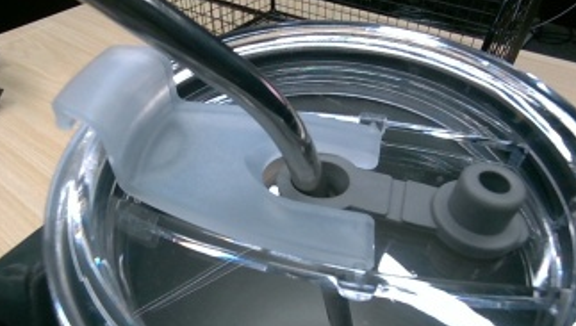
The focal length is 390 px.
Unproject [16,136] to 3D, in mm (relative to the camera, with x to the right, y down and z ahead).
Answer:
(-259, -26, 365)

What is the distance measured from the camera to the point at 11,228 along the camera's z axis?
282mm

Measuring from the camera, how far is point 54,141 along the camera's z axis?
1.179 ft

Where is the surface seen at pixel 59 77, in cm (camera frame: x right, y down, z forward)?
(-26.5, -9.9, 44.6)

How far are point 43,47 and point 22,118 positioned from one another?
0.164m

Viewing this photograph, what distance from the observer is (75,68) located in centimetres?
45.8

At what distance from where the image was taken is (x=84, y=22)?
556 mm

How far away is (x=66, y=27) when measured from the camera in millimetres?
545

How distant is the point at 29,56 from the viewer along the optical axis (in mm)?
487

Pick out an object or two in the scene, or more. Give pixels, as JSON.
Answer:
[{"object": "clear lid", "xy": [261, 230]}, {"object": "bent metal straw", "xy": [198, 43]}]

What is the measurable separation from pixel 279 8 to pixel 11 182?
44.4 cm

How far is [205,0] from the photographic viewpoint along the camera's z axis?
2.023 feet

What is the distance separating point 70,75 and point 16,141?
120 mm

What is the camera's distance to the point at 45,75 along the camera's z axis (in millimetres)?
449
